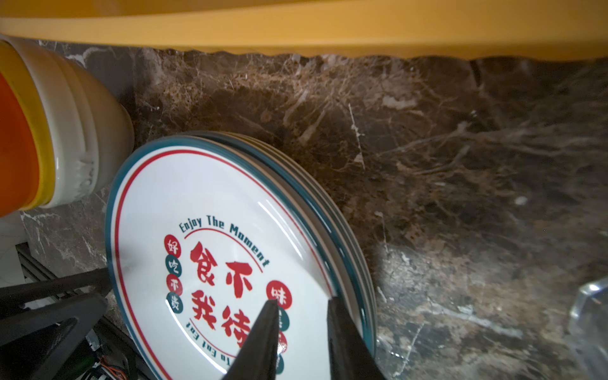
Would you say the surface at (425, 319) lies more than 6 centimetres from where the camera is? Yes
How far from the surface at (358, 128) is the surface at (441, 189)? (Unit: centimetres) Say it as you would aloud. Five centimetres
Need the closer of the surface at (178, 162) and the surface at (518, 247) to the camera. The surface at (518, 247)
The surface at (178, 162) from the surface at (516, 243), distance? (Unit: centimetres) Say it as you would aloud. Eighteen centimetres
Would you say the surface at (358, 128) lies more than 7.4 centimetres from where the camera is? Yes
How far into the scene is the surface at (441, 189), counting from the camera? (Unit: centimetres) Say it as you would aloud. Eleven centimetres
